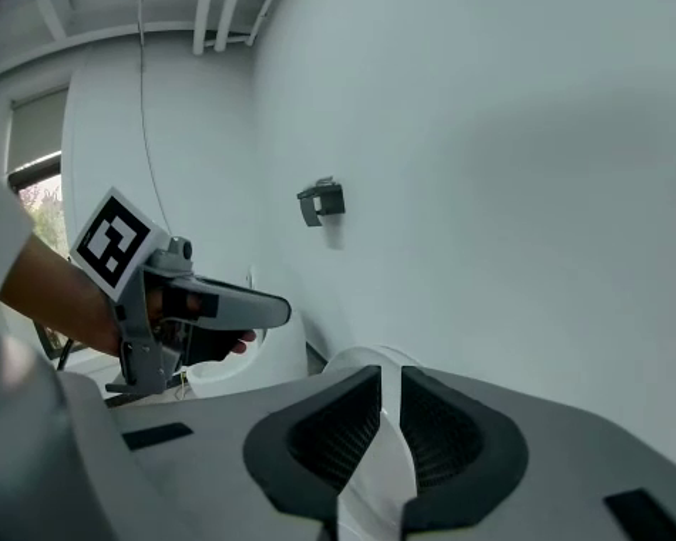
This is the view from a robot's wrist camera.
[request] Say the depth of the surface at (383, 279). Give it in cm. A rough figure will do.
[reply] 66 cm
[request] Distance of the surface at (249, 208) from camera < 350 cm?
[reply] yep
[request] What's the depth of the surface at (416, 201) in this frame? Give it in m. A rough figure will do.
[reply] 0.47 m
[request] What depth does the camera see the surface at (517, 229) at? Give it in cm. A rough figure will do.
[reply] 29 cm
